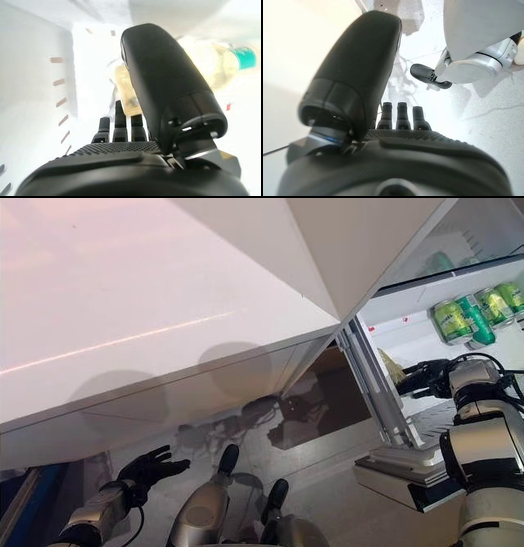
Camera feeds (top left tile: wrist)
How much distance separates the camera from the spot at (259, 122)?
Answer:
0.203 m.
